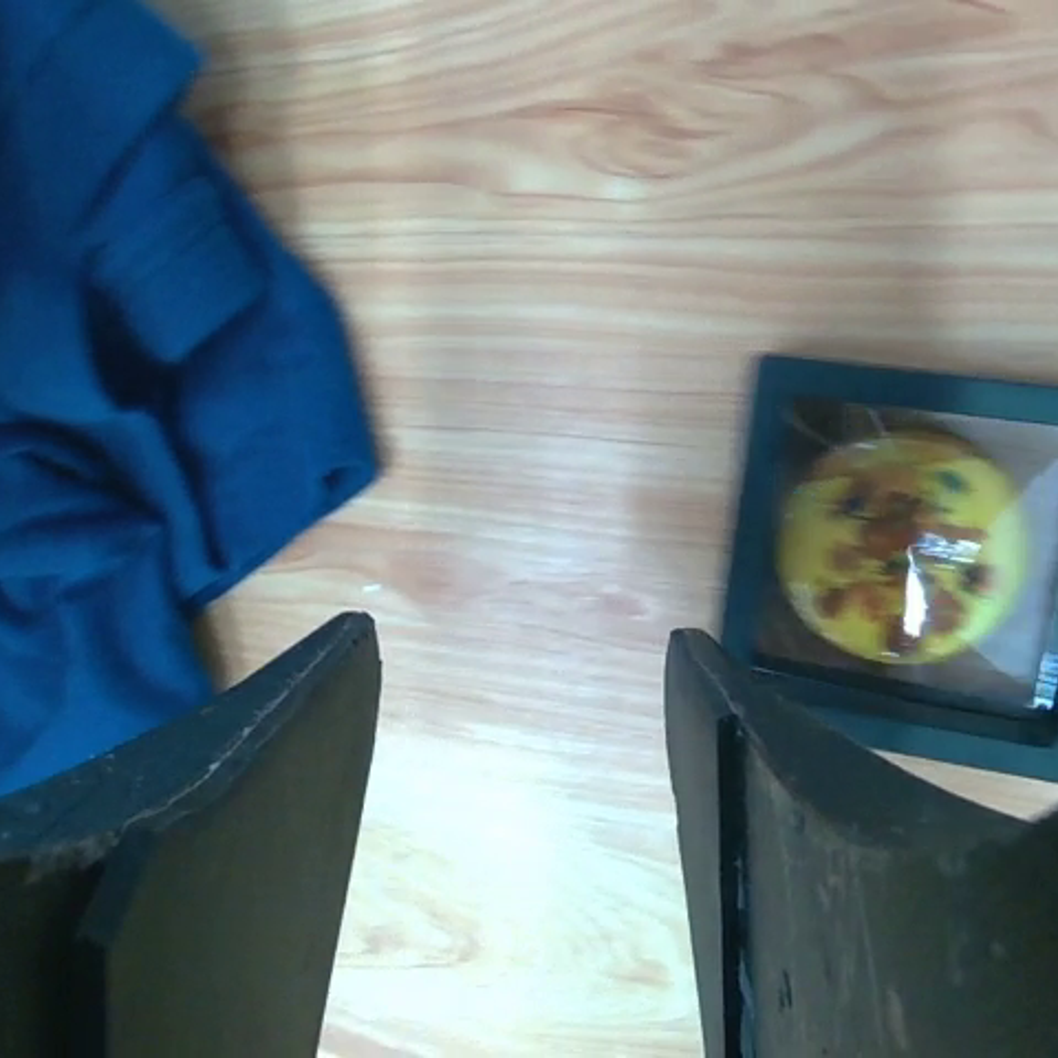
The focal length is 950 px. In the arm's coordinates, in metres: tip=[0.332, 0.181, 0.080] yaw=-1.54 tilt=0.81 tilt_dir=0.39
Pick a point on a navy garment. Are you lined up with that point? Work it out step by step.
Navy garment: at (9, 424)
Going straight down, the gripper lands at: (632, 567)
Gap right in the picture: about -0.131 m
Gap up in the picture: about 0.032 m
Picture right, in the arm's axes = (cos(yaw), sin(yaw)) = (cos(-1.54), sin(-1.54)) = (0.031, -1.000)
Picture up, in the arm's axes = (-sin(yaw), cos(yaw)) = (1.000, 0.031)
Move = gap right * picture right + gap up * picture up = -0.131 * (0.031, -1.000) + 0.032 * (1.000, 0.031) = (0.028, 0.132) m
New position = tip + move = (0.332, 0.181) + (0.028, 0.132) = (0.360, 0.313) m
Length of the move = sqrt(0.028^2 + 0.132^2) = 0.135 m
Lined up (within 0.02 m)? 0.135 >= 0.02, so no
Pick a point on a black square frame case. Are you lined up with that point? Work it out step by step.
Black square frame case: at (944, 490)
Going straight down, the gripper lands at: (632, 567)
Gap right in the picture: about 0.063 m
Gap up in the picture: about 0.020 m
Picture right, in the arm's axes = (cos(yaw), sin(yaw)) = (cos(-1.54), sin(-1.54)) = (0.031, -1.000)
Picture up, in the arm's axes = (-sin(yaw), cos(yaw)) = (1.000, 0.031)
Move = gap right * picture right + gap up * picture up = 0.063 * (0.031, -1.000) + 0.020 * (1.000, 0.031) = (0.022, -0.062) m
New position = tip + move = (0.332, 0.181) + (0.022, -0.062) = (0.354, 0.119) m
Length of the move = sqrt(0.022^2 + (-0.062)^2) = 0.066 m
Lined up (within 0.02 m)? 0.066 >= 0.02, so no
